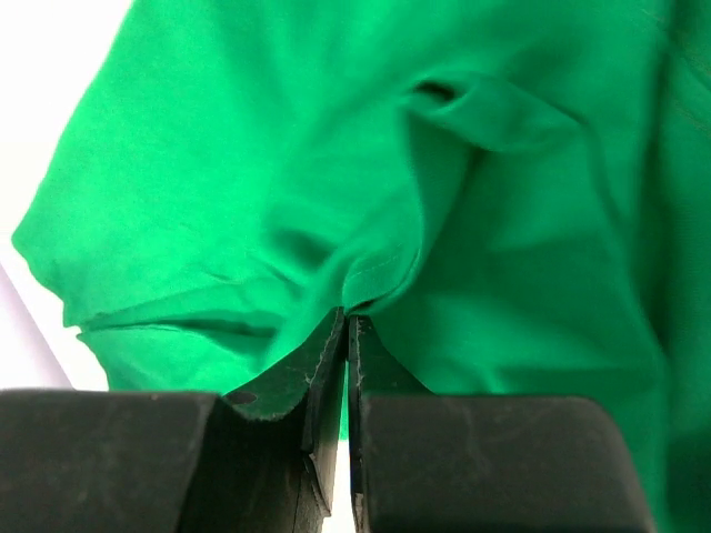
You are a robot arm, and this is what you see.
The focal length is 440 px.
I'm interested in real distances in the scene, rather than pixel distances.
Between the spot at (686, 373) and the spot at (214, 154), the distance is 199 millimeters.
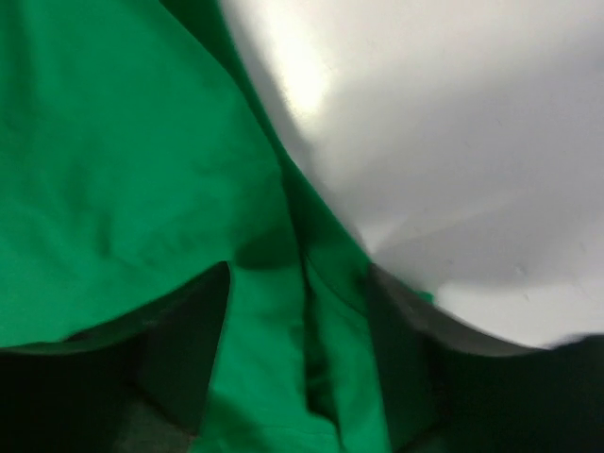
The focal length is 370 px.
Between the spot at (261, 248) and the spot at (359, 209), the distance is 41 millimeters.
